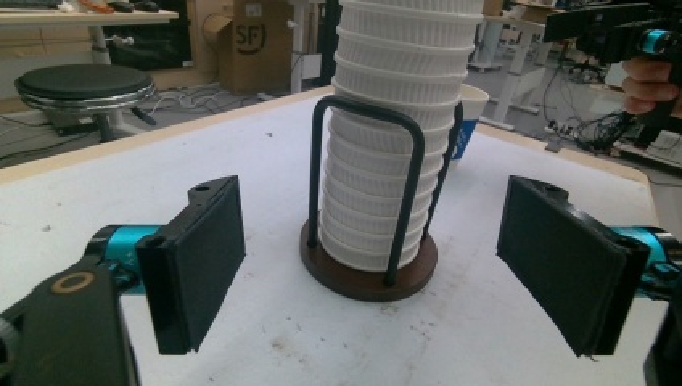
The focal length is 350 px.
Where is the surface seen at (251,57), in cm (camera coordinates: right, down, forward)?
(-64.0, -97.2, 249.2)

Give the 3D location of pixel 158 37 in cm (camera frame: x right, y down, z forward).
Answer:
(-125.3, -106.4, 237.7)

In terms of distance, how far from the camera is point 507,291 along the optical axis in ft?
0.848

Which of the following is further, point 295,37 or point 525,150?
point 295,37

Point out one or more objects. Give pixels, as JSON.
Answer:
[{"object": "black wire holder", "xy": [412, 188]}]

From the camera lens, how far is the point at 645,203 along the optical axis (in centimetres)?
41.3

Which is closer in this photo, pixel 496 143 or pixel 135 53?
pixel 496 143

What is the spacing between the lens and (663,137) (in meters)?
2.163

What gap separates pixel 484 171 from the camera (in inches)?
17.12

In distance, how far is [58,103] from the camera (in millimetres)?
855

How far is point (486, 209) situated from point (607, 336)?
0.313 m

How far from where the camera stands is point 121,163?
359 millimetres

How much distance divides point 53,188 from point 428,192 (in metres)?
0.324

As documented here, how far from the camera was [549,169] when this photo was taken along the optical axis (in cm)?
46.6

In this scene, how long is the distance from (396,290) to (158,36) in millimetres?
2741

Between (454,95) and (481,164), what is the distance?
0.283m

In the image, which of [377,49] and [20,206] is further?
[20,206]

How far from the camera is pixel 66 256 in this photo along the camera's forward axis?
24.2 cm
